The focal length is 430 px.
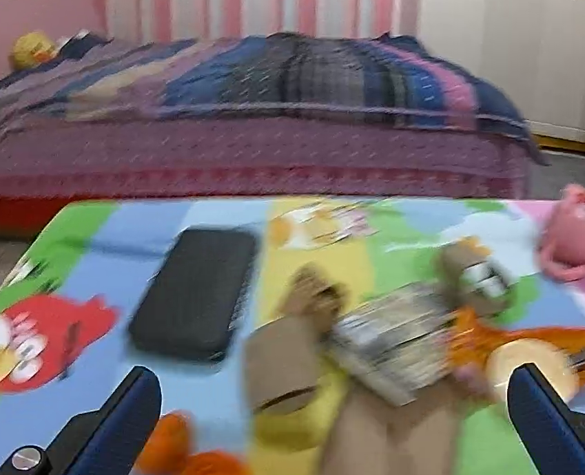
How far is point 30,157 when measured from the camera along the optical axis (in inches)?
44.86

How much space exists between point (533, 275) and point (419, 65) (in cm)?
110.9

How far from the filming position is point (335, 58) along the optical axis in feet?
4.256

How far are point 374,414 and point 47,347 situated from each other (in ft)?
0.821

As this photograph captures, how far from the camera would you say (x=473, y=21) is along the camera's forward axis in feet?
6.806

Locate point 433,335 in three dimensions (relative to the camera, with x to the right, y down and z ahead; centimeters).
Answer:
(9.6, 6.7, 27.5)

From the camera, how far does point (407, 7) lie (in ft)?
8.186

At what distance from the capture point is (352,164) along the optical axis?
1108 millimetres

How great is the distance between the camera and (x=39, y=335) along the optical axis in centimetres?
30.0

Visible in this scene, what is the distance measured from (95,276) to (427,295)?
0.297 meters

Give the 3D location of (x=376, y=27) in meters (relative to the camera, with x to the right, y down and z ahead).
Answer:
(0.560, -1.478, 2.695)

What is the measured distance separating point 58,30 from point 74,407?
9.071 feet

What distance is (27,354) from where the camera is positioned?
281 millimetres

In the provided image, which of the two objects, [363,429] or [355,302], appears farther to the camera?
[355,302]

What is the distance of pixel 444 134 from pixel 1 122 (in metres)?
1.352

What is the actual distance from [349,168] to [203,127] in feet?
1.320

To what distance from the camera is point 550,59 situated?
2.114 metres

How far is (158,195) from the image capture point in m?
1.183

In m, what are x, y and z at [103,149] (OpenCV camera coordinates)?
(-0.545, -0.253, 1.124)

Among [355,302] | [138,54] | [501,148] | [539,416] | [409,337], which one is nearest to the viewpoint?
[539,416]

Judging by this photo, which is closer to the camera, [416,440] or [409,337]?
[416,440]

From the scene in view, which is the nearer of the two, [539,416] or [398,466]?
[539,416]

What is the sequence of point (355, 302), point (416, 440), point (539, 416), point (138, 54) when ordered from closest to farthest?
point (539, 416) < point (416, 440) < point (355, 302) < point (138, 54)
